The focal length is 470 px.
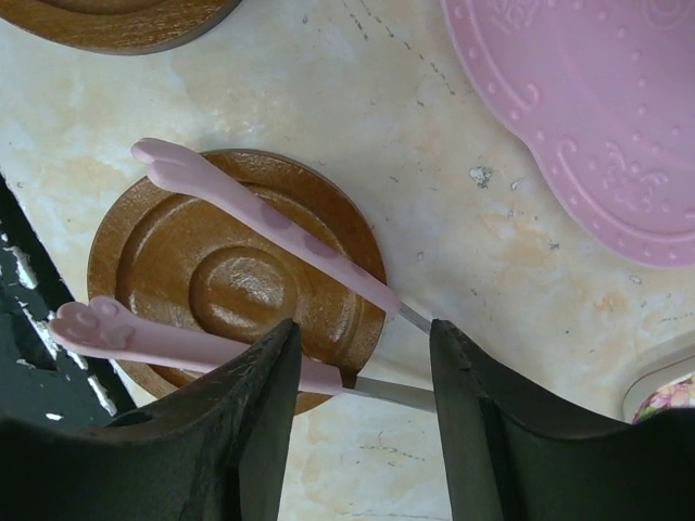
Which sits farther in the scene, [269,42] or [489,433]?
[269,42]

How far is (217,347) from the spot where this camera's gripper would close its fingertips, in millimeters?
59

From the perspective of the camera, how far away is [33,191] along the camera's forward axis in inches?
6.88

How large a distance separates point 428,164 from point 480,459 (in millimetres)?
119

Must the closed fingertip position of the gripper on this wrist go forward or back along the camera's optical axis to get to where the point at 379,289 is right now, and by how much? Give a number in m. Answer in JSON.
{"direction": "forward", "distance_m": 0.019}

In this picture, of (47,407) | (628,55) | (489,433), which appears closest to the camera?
(489,433)

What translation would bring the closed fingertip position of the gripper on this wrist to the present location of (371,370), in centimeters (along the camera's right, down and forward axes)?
(0.4, 2.6, 5.4)

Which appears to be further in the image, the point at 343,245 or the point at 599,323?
the point at 599,323

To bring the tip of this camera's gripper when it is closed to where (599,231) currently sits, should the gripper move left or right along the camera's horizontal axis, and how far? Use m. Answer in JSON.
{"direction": "right", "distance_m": 0.084}

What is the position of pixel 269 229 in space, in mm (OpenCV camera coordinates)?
(-24, -10, 147)

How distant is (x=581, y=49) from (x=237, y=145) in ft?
0.417

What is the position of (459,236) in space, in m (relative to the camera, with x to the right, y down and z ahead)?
(0.045, -0.010, 0.185)

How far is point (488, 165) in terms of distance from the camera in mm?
177

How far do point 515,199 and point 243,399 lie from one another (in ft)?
0.449

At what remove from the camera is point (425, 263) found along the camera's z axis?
7.41 inches

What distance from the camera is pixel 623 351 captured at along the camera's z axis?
0.671ft

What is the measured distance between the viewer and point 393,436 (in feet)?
0.703

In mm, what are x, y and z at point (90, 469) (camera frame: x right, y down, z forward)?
(-24, 19, 45)

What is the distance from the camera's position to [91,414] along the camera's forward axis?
20.1 centimetres

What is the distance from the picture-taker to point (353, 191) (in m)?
0.178

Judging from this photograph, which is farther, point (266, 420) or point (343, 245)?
point (343, 245)

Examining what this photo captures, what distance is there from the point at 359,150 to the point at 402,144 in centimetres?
1.6

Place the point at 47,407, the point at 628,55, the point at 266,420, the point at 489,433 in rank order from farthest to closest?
the point at 47,407
the point at 628,55
the point at 266,420
the point at 489,433

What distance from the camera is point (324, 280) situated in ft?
0.596

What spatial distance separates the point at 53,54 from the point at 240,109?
6.2cm

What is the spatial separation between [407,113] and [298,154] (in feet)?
0.140

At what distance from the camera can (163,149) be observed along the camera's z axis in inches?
5.24
